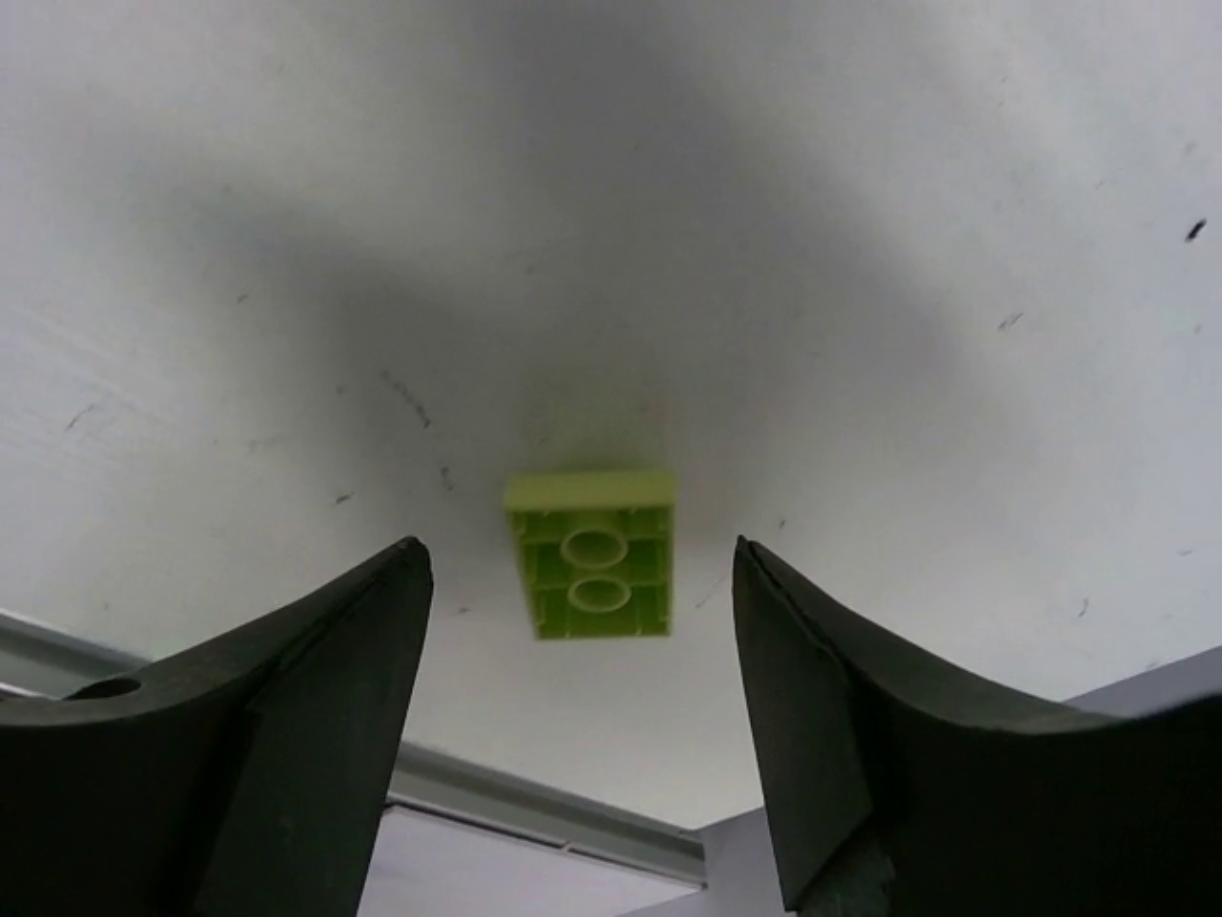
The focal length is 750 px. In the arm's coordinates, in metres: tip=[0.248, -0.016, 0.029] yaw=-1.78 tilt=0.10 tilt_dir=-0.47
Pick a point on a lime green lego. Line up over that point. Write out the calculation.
Lime green lego: pixel (592, 530)
Where the gripper would land: (579, 550)
Gap right in the image ~ 0.003 m
Gap up in the image ~ 0.007 m
Image right, in the arm's axes = (cos(yaw), sin(yaw)) = (cos(-1.78), sin(-1.78)) = (-0.208, -0.978)
Image up, in the arm's axes = (-sin(yaw), cos(yaw)) = (0.978, -0.208)
Move = gap right * image right + gap up * image up = 0.003 * (-0.208, -0.978) + 0.007 * (0.978, -0.208) = (0.006, -0.004) m
Goal = tip + move = (0.248, -0.016) + (0.006, -0.004) = (0.254, -0.020) m
Distance to move = sqrt(0.006**2 + (-0.004)**2) = 0.007 m
Lined up before moving (within 0.02 m)? 0.007 < 0.02, so yes
